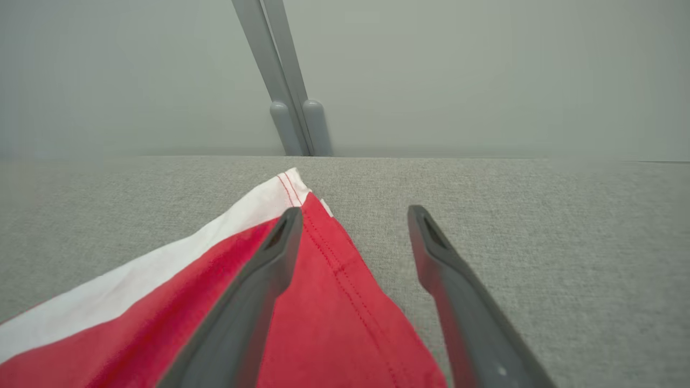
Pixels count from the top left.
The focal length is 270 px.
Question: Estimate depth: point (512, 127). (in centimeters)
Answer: Approximately 49.9 cm.

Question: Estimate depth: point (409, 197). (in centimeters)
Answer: Approximately 20.6 cm.

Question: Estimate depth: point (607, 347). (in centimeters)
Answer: Approximately 12.6 cm.

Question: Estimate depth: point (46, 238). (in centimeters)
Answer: Approximately 20.9 cm.

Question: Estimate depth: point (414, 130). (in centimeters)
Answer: Approximately 53.1 cm.

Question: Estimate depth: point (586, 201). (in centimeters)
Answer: Approximately 18.7 cm.

